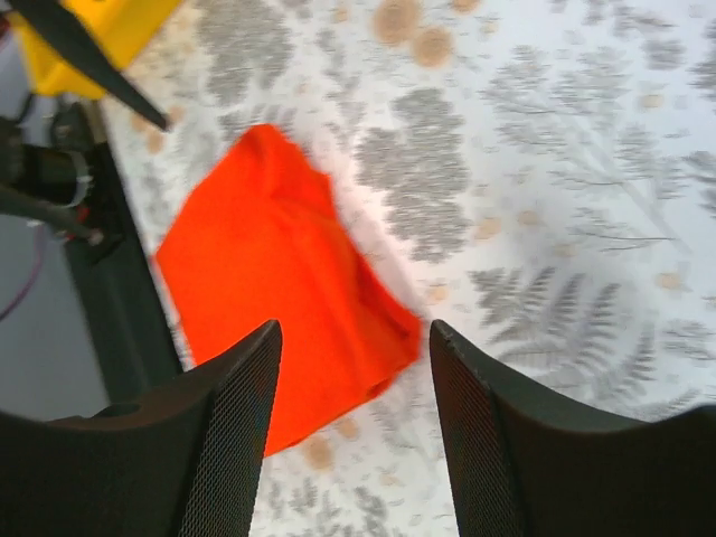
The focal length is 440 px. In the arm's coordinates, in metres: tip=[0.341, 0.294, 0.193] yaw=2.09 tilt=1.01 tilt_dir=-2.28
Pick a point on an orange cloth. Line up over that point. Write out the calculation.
Orange cloth: at (257, 248)
Spot straight below the gripper: (475, 312)
Offset right in the image ≈ -0.159 m
Offset up in the image ≈ 0.048 m
Image right, in the arm's axes = (cos(yaw), sin(yaw)) = (cos(2.09), sin(2.09)) = (-0.496, 0.868)
Image up, in the arm's axes = (-sin(yaw), cos(yaw)) = (-0.868, -0.496)
Move = offset right × image right + offset up × image up = -0.159 × (-0.496, 0.868) + 0.048 × (-0.868, -0.496) = (0.037, -0.162) m
New position = tip + move = (0.341, 0.294) + (0.037, -0.162) = (0.378, 0.132) m
Length of the move = √(0.037² + (-0.162)²) = 0.166 m
Lined up before moving (within 0.02 m)? 0.166 ≥ 0.02, so no
